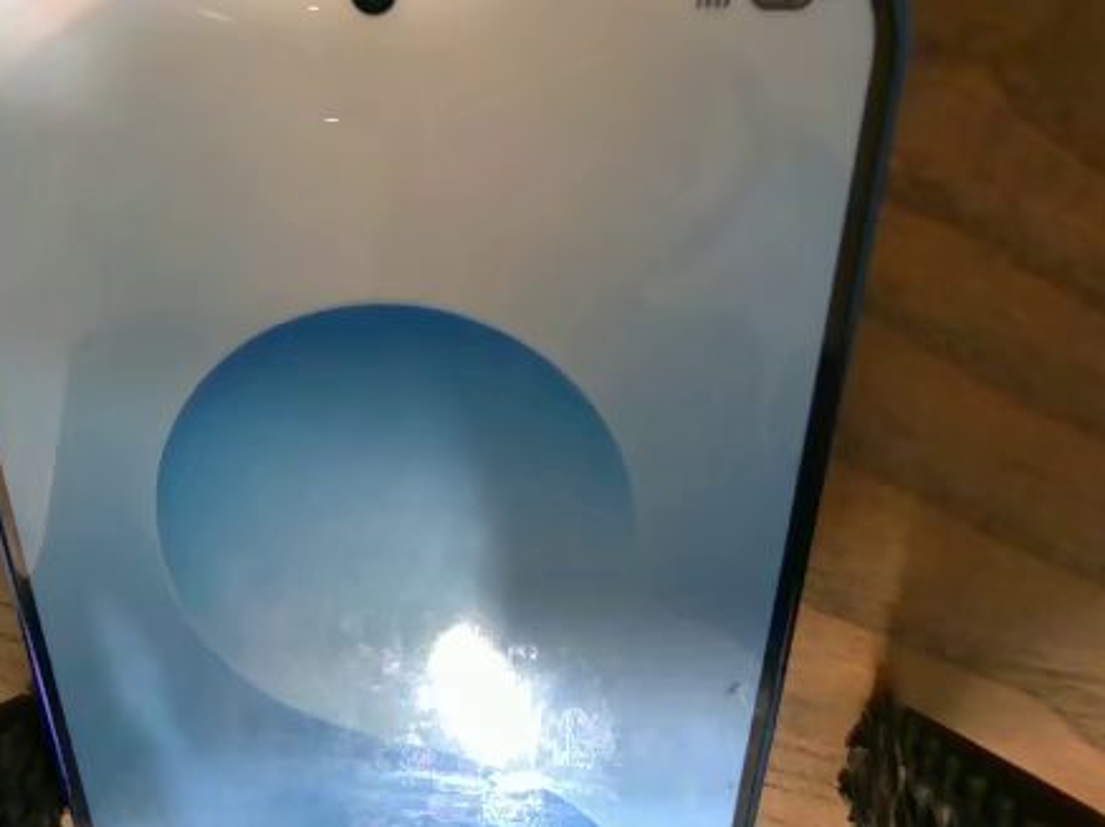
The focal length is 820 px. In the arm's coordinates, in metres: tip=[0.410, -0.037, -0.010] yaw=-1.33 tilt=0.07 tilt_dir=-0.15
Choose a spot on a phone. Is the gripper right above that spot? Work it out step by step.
Phone: pixel (395, 264)
Spot straight below the gripper: (458, 746)
Offset right in the image ~ -0.006 m
Offset up in the image ~ 0.057 m
Image right, in the arm's axes = (cos(yaw), sin(yaw)) = (cos(-1.33), sin(-1.33)) = (0.238, -0.971)
Image up, in the arm's axes = (-sin(yaw), cos(yaw)) = (0.971, 0.238)
Move = offset right * image right + offset up * image up = -0.006 * (0.238, -0.971) + 0.057 * (0.971, 0.238) = (0.054, 0.019) m
New position = tip + move = (0.410, -0.037) + (0.054, 0.019) = (0.464, -0.018) m
Length of the move = sqrt(0.054**2 + 0.019**2) = 0.057 m
Lined up (within 0.02 m)? 0.057 >= 0.02, so no
